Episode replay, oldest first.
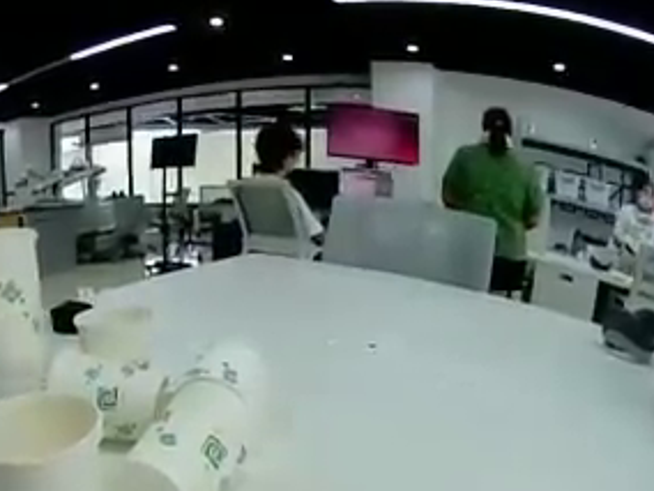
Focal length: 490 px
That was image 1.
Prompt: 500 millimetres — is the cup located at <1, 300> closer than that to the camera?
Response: Yes.

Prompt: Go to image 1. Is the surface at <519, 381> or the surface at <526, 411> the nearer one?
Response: surface at <526, 411>

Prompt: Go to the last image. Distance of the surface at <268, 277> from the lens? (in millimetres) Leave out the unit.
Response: 1032

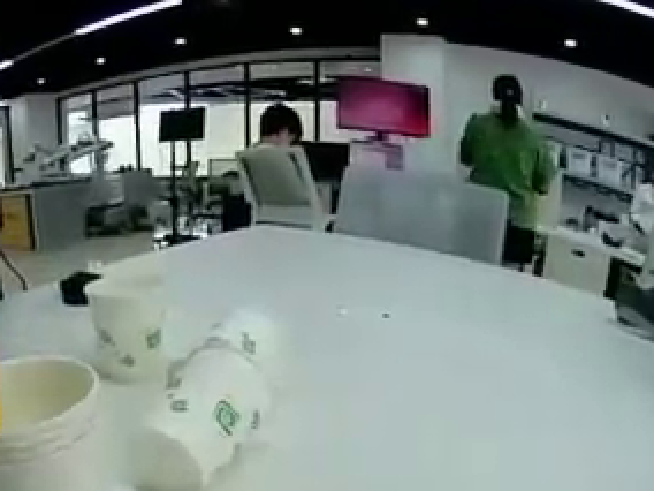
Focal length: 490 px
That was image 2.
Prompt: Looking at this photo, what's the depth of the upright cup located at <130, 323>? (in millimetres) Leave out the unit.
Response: 377

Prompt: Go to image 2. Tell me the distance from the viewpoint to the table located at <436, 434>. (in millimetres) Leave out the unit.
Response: 361

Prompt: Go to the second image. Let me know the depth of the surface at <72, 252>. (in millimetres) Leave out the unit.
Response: 4051

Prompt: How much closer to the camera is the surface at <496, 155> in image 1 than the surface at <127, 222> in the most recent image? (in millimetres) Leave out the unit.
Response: 2559

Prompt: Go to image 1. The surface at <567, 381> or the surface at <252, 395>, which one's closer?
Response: surface at <252, 395>

